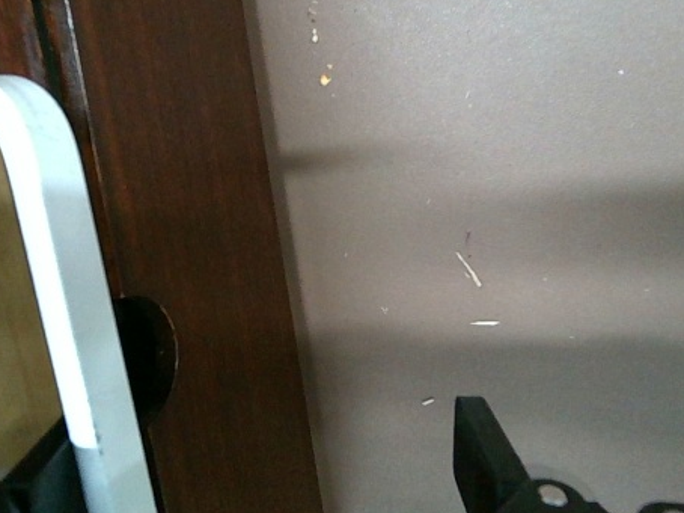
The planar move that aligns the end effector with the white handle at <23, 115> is 5 cm to the left and 8 cm up.
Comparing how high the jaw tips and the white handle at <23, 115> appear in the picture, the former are lower.
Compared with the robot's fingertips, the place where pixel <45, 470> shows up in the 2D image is lower.
